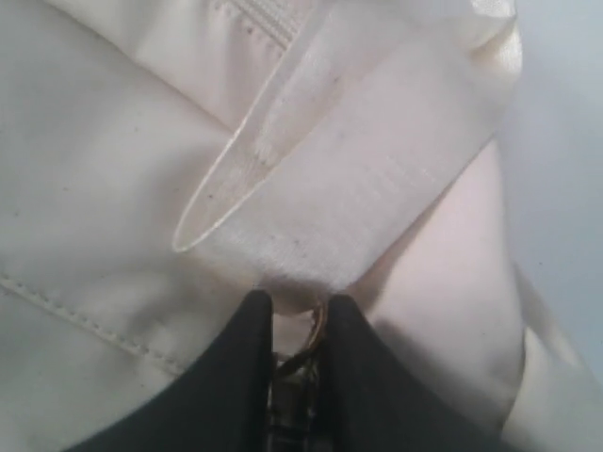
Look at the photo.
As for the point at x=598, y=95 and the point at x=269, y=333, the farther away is the point at x=598, y=95.
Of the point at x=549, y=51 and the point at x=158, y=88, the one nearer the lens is the point at x=158, y=88.
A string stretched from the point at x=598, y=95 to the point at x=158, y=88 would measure 21.1 cm.
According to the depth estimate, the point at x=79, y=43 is 14.7 cm from the camera.
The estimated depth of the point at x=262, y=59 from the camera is 15.5 cm.
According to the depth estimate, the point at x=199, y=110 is 15.5 cm from the camera.
